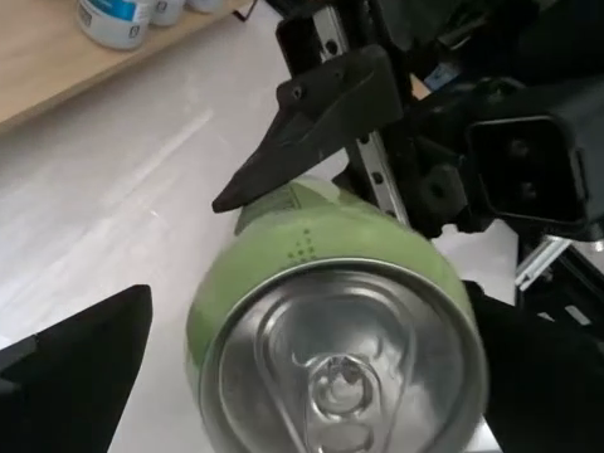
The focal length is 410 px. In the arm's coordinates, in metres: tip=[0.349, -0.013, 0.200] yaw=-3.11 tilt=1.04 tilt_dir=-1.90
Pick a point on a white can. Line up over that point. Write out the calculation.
White can: pixel (115, 19)
Where the gripper would land: (294, 301)
Error right in the image ≈ -0.068 m
Error up in the image ≈ 0.260 m
Image right, in the arm's axes = (cos(yaw), sin(yaw)) = (cos(-3.11), sin(-3.11)) = (-1.000, -0.032)
Image up, in the arm's axes = (-sin(yaw), cos(yaw)) = (0.032, -1.000)
Move = error right × image right + error up × image up = -0.068 × (-1.000, -0.032) + 0.260 × (0.032, -1.000) = (0.076, -0.258) m
Goal = tip + move = (0.349, -0.013) + (0.076, -0.258) = (0.425, -0.271) m
Length of the move = √(0.076² + (-0.258)²) = 0.269 m
Lined up before the move (within 0.02 m)? 0.269 ≥ 0.02, so no
